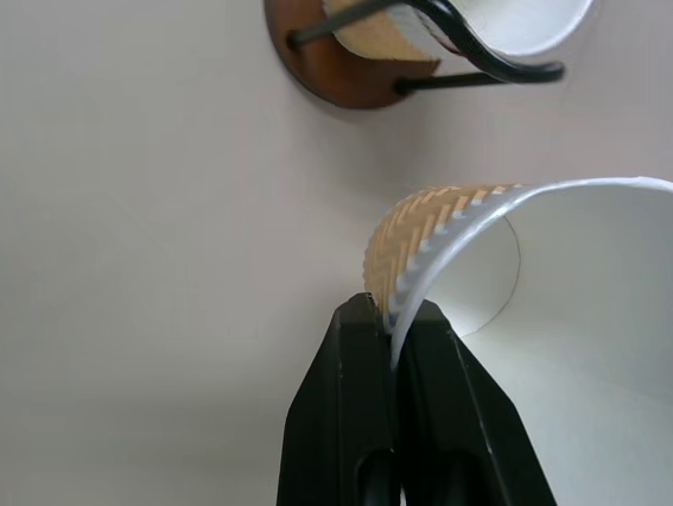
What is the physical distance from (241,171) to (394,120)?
0.10 m

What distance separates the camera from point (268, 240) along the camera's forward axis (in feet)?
0.89

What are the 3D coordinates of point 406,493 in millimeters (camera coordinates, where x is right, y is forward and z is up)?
(10, 67, -34)

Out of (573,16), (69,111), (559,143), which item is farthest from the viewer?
(559,143)

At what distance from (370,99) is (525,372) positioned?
0.18m

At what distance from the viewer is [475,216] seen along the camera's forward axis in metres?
0.07

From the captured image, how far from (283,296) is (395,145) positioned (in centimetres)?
11.5

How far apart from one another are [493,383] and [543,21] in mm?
156

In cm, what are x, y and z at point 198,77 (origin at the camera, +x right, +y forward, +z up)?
(-6.9, 23.1, 8.8)

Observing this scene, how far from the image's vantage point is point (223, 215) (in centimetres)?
25.5

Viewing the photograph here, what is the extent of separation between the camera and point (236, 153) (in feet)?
0.82

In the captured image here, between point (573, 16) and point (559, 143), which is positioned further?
point (559, 143)

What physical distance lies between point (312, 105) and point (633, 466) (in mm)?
217

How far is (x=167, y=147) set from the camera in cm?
23.4

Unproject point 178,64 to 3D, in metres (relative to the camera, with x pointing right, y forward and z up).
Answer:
(-0.077, 0.225, 0.092)

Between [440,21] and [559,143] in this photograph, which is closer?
[440,21]

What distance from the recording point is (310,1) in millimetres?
232

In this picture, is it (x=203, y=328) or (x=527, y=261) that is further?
(x=203, y=328)

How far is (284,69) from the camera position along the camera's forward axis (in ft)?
0.81

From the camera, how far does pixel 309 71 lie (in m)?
0.24

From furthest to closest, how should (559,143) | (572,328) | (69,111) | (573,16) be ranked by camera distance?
(559,143) → (69,111) → (573,16) → (572,328)

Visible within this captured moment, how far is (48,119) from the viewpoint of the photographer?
0.21m

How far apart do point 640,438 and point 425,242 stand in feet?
0.23
